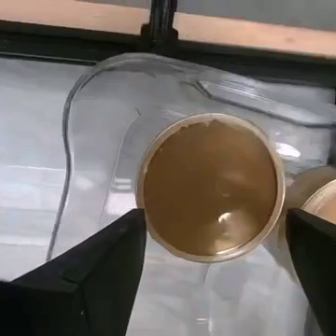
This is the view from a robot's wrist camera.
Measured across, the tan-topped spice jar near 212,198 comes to 5.6 centimeters.
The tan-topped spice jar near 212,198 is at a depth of 11.9 centimeters.
